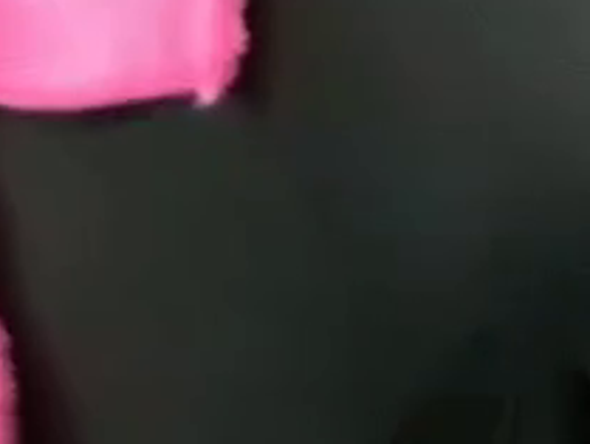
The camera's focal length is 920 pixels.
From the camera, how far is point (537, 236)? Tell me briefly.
It's about 0.171 m away.
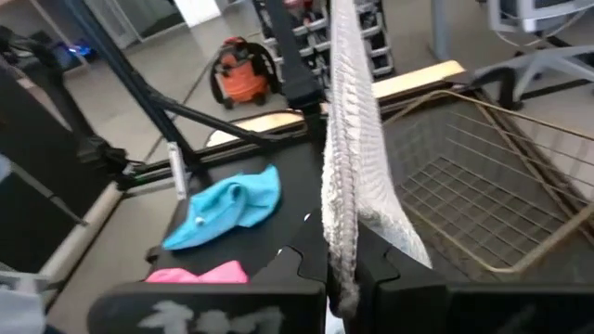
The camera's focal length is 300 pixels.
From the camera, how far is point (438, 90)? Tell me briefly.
It's about 0.699 m away.
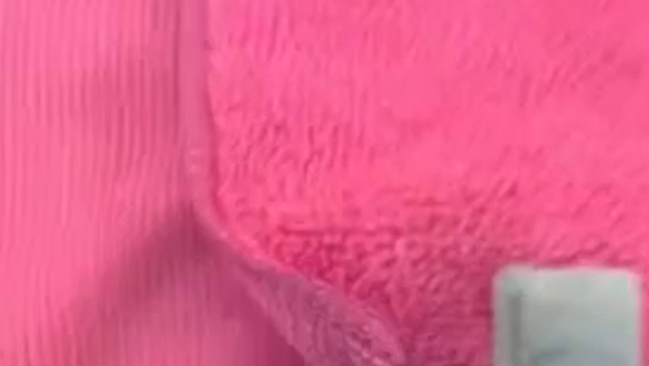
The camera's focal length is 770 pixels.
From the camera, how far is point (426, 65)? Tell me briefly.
It's about 0.130 m away.
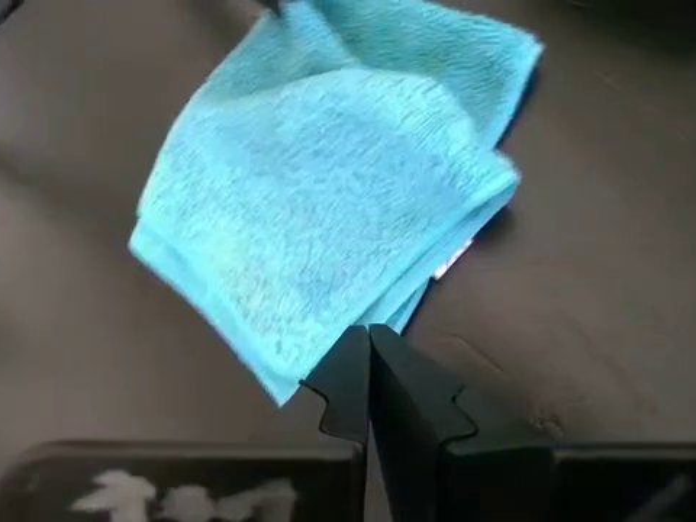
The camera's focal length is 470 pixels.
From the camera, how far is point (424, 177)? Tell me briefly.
It's about 0.196 m away.
